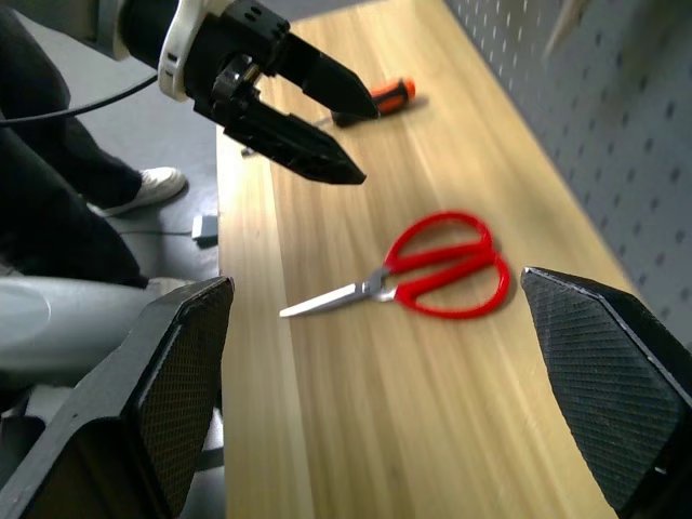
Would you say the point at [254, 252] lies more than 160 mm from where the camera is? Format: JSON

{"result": true}

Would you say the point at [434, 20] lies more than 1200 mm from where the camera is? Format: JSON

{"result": false}

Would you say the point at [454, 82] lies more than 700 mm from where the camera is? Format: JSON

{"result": false}

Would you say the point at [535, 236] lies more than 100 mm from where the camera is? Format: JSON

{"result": true}

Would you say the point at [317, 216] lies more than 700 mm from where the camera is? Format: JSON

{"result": false}

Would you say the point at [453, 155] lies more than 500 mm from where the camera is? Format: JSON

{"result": false}

